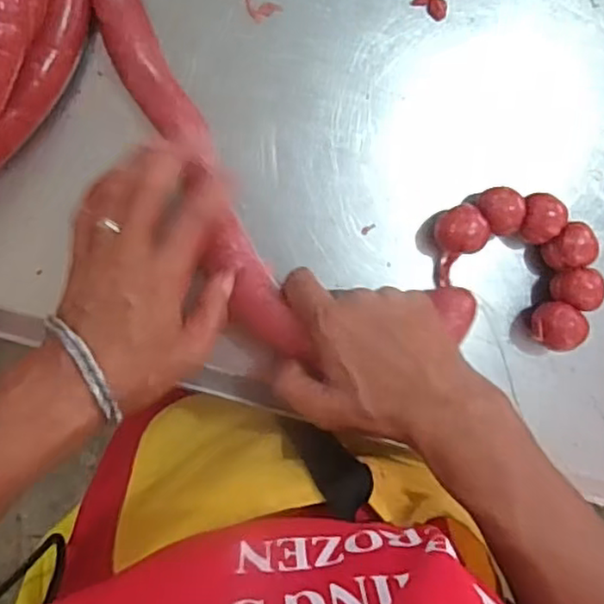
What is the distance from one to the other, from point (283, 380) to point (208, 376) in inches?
3.08

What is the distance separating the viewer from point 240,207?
0.445 m

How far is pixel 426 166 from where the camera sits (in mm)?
459

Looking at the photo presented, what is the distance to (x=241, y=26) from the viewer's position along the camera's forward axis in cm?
43.1

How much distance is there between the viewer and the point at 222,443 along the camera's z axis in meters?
0.473

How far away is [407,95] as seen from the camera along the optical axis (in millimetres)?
451

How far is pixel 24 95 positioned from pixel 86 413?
205 mm

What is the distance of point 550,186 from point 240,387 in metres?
0.270

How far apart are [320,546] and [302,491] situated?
0.342 ft

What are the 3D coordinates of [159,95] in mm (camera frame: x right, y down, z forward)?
(-94, -137, 414)

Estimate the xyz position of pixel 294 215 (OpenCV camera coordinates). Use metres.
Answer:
(-0.006, -0.062, 0.452)

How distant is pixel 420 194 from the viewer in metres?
0.460

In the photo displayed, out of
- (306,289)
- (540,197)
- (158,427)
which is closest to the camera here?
(306,289)

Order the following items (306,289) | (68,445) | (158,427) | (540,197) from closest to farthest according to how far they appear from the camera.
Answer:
(68,445), (306,289), (540,197), (158,427)

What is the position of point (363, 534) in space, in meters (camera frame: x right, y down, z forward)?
(0.027, 0.101, 0.293)

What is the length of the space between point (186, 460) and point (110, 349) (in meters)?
0.148

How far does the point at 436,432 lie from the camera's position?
1.160 ft

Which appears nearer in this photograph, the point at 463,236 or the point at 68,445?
the point at 68,445

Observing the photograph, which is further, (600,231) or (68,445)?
(600,231)

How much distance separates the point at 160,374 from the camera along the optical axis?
35.8 cm

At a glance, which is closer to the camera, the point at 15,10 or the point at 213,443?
the point at 15,10

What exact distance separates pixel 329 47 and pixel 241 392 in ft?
0.812

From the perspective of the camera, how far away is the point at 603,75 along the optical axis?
459 mm
